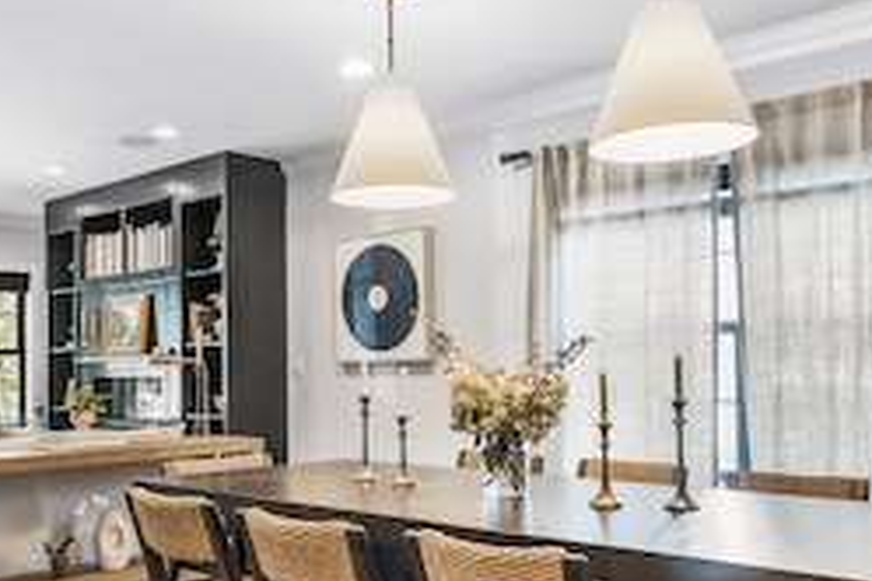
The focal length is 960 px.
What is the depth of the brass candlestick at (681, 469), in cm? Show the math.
Edge pixels: (672, 398), (685, 513)
Actual size ≈ 30.8 cm
Size in pixels = √((685 − 672)² + (513 − 398)²) = 116 px
Depth = focal length × actual size ÷ size in pixels = 960 × 30.8 ÷ 116 = 254.9 cm
